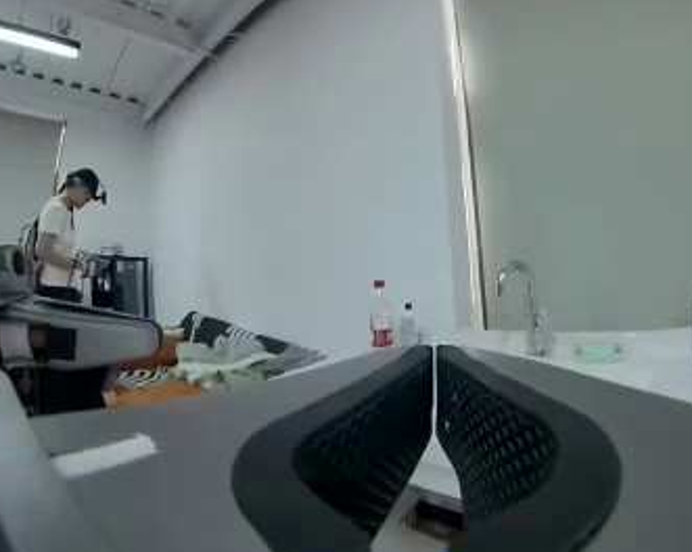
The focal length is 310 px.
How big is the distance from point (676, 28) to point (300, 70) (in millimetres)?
1620

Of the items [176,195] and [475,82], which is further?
[176,195]

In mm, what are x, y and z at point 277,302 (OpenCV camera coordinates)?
(-328, 128, 1589)

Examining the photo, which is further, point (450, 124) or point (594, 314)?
point (450, 124)

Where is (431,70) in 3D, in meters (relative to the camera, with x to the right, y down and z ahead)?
(0.266, -0.693, 0.887)

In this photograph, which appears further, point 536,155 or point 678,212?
point 536,155

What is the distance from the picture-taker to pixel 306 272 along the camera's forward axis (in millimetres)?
1413

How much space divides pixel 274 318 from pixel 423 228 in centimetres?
93.5

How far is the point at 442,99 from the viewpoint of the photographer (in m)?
0.885

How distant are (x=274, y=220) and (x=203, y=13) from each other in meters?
1.782

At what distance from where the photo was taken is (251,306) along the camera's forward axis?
1764 millimetres

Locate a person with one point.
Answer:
[59,228]

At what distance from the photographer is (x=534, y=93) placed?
0.797 meters

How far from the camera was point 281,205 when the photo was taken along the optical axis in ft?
4.958

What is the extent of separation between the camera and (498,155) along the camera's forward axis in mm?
931

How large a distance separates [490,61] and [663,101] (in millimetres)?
635

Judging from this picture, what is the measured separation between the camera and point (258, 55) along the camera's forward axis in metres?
1.670

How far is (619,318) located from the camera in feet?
2.424
